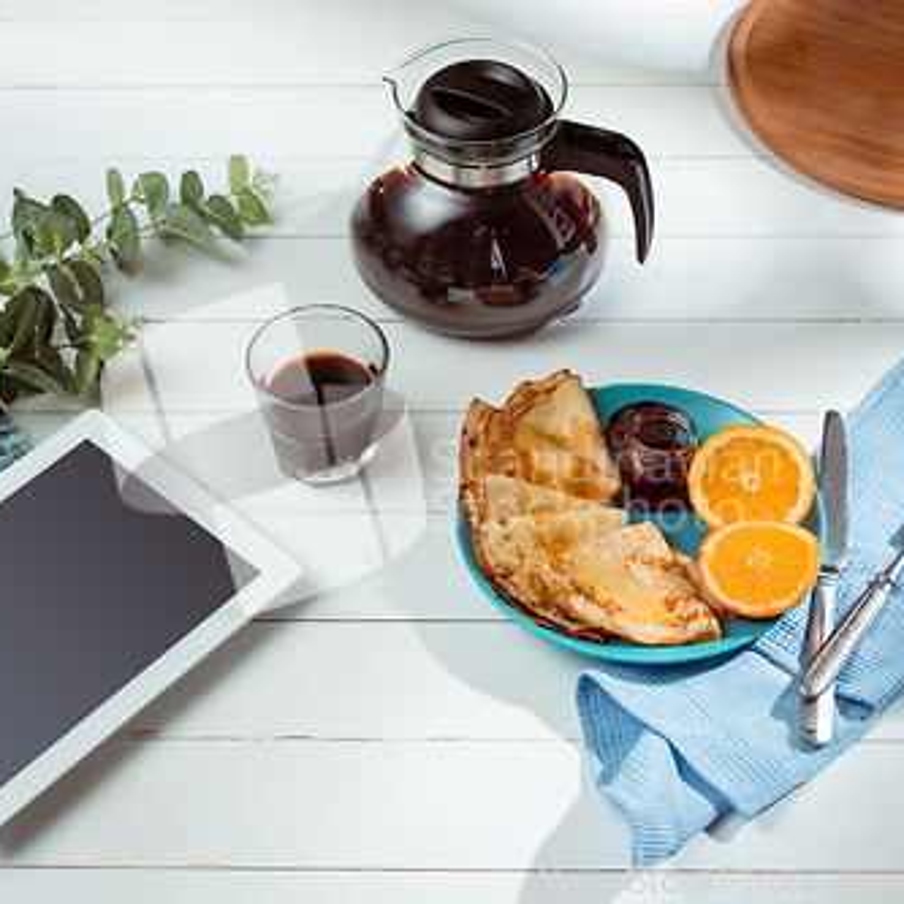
**Question:** Before I do anything, I need to know how wide the blue ceramic plate at column 666, row 522 is. Round it. Tell me briefly.
**Answer:** Best guess: 8 inches.

**Question:** need width of the glass coffee carafe at column 490, row 194
Round it. Answer in a sentence.
**Answer:** That'd be about 7 inches.

